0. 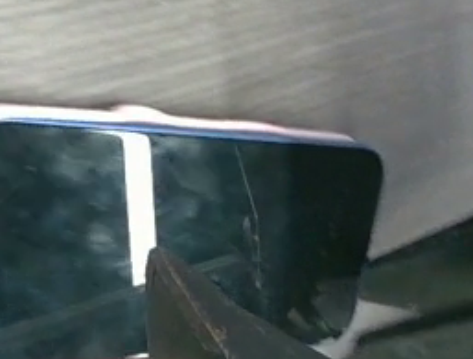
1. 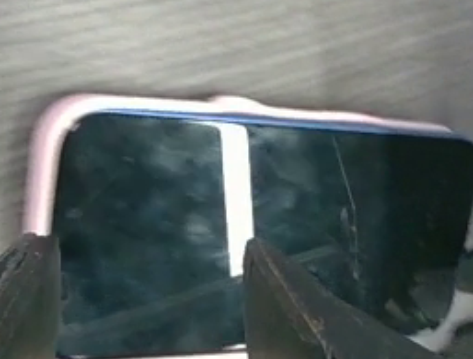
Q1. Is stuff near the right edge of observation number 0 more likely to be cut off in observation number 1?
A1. yes

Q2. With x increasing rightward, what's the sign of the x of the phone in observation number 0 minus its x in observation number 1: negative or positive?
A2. negative

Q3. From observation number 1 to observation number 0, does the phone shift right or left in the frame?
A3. left

